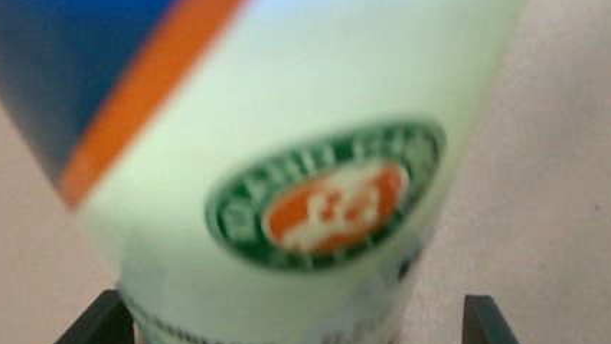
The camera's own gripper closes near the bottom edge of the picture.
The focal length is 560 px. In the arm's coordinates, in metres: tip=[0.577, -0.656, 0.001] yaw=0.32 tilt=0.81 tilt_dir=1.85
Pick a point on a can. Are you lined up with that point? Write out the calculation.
Can: pixel (300, 53)
Where the gripper would land if lowered vertically: (299, 327)
Error right in the image ~ 0.005 m
Error up in the image ~ -0.014 m (measured parallel to the ground, though from here the point appears above the landing spot)
Image right, in the arm's axes = (cos(yaw), sin(yaw)) = (cos(0.32), sin(0.32)) = (0.949, 0.315)
Image up, in the arm's axes = (-sin(yaw), cos(yaw)) = (-0.315, 0.949)
Move = error right * image right + error up * image up = 0.005 * (0.949, 0.315) + (-0.014) * (-0.315, 0.949) = (0.009, -0.012) m
Goal = tip + move = (0.577, -0.656) + (0.009, -0.012) = (0.586, -0.668) m
Distance to move = sqrt(0.009**2 + (-0.012)**2) = 0.015 m
Lined up (within 0.02 m)? 0.015 < 0.02, so yes
